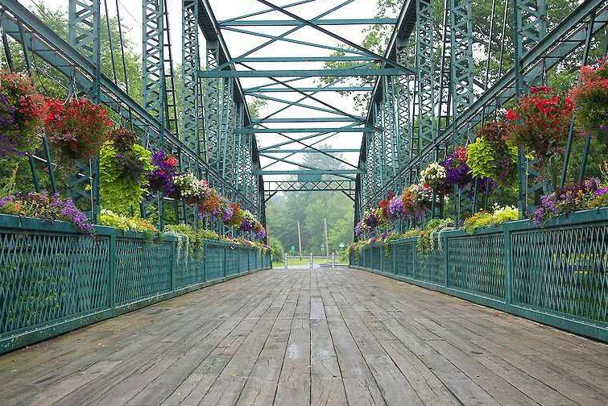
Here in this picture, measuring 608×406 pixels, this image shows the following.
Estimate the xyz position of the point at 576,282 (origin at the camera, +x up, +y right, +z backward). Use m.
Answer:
(-0.70, 2.41, -5.25)

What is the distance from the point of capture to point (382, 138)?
82.6ft

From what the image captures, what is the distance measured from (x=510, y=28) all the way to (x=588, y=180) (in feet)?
66.2

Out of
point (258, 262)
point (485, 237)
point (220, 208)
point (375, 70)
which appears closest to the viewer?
point (485, 237)

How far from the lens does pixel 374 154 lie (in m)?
30.1

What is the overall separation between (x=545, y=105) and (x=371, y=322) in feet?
9.73

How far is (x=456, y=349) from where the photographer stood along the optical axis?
4.63 meters

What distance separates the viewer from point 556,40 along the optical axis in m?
6.76

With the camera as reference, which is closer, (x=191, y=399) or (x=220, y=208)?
(x=191, y=399)

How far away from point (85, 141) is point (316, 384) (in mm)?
4318

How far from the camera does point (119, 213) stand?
9.13 m

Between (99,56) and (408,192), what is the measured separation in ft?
24.9

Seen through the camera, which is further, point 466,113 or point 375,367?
point 466,113

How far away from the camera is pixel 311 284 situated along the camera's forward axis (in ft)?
47.6

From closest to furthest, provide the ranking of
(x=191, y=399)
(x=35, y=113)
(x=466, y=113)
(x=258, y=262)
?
(x=191, y=399), (x=35, y=113), (x=466, y=113), (x=258, y=262)

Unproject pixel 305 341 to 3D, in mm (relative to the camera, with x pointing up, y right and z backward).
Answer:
(-1199, 14, -5184)

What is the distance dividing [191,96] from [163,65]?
4.33m

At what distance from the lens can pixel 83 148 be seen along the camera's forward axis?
6582 millimetres

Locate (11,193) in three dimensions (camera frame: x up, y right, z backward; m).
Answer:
(0.08, -2.53, -5.12)

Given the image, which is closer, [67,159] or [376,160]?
[67,159]

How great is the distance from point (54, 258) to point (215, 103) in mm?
18880

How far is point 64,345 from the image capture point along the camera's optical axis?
16.4ft

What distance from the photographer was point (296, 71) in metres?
21.9
